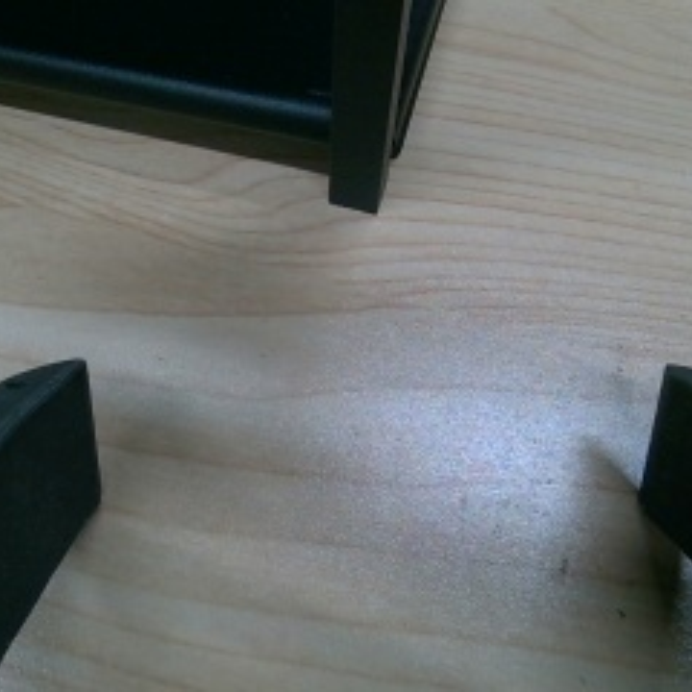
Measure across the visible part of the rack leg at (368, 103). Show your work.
True span ≈ 1.3 cm
Edges: (333, 100), (396, 107)
Span in the image = sqrt((396 - 333)^2 + (107 - 100)^2) = 63 px
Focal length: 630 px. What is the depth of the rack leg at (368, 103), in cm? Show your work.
Distance = focal length * true span / span in the image = 630 * 1.3 / 63 = 13.0 cm
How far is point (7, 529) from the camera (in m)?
0.07
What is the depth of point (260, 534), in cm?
12.5
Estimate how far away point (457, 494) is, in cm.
12.8
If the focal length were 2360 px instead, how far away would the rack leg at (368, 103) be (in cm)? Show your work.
Distance = focal length * true span / span in the image = 2360 * 1.3 / 63 = 48.7 cm
